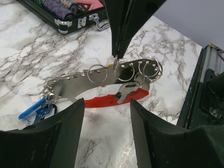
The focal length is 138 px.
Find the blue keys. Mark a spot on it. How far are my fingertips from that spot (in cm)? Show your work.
Where the fingertips would meet: pixel (107, 103), depth ≈ 14.9 cm
Blue keys: pixel (33, 109), depth ≈ 20.3 cm
Ahead = object depth - fingertip depth = 20.3 - 14.9 = 5.4 cm
Right of the fingertips ≈ -11.3 cm
Down from the fingertips ≈ 1.7 cm
Total distance = √(ahead² + right² + down²) = √(5.4² + (-11.3)² + 1.7²) = 12.6 cm
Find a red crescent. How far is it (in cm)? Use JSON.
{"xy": [115, 100], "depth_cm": 20.5}
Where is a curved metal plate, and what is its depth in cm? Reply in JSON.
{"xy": [73, 84], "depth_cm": 17.8}
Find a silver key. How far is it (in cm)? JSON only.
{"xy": [126, 89], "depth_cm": 17.6}
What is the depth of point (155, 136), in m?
0.06
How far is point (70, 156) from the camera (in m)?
0.10
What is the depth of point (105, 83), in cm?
16.8
